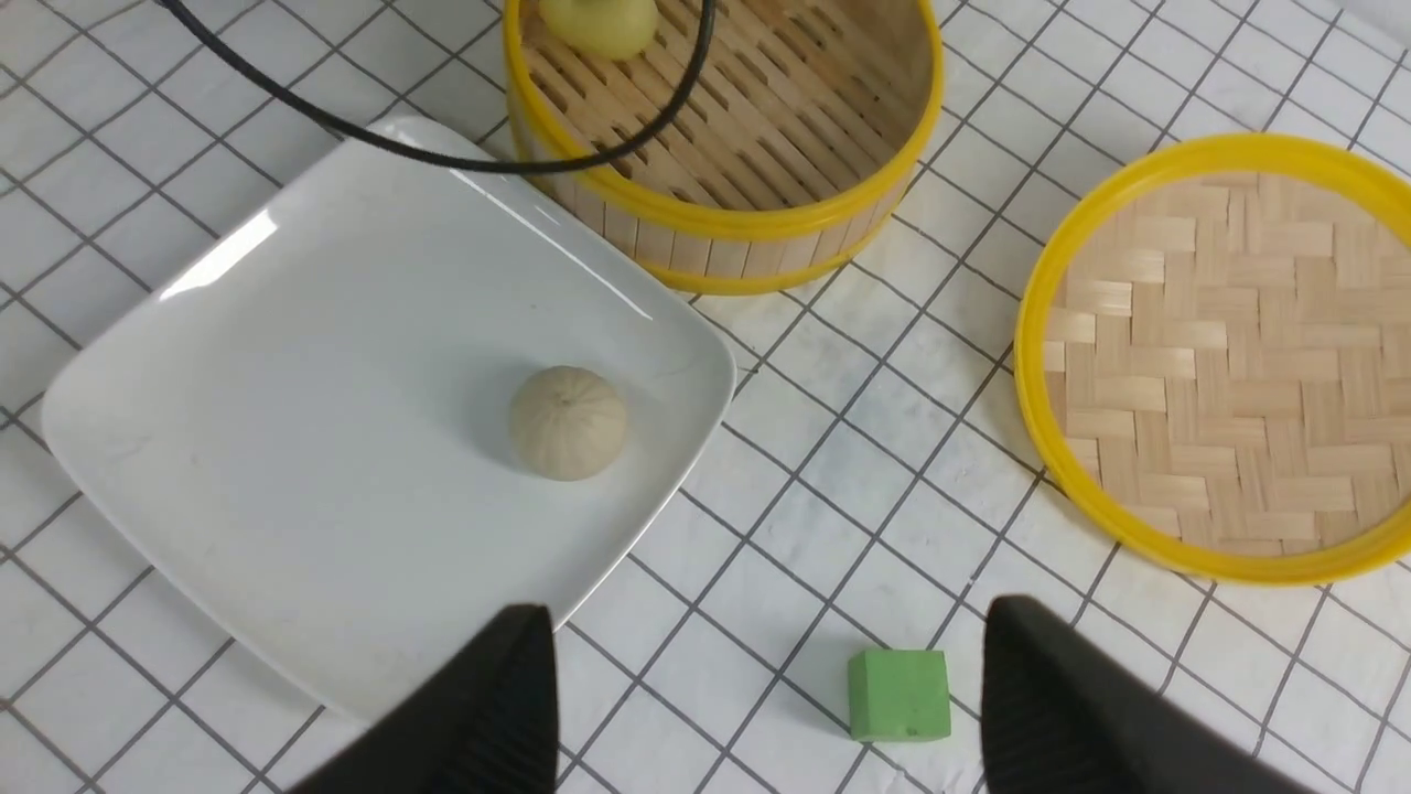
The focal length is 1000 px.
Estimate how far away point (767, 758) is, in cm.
42.6
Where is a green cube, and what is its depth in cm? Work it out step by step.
Pixel: (898, 690)
Edge pixels: (849, 695), (948, 695)
Span in the image = 948 − 849 = 99 px
True span ≈ 4.2 cm
Depth = focal length × true span ÷ span in the image = 1000 × 4.2 ÷ 99 = 42.4 cm
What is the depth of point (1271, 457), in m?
0.50
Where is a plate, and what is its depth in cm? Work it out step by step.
Pixel: (277, 420)
Edge pixels: (208, 612), (569, 215)
Span in the image = √((569 − 208)² + (612 − 215)²) = 537 px
True span ≈ 24.2 cm
Depth = focal length × true span ÷ span in the image = 1000 × 24.2 ÷ 537 = 45.1 cm
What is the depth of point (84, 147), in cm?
50.6
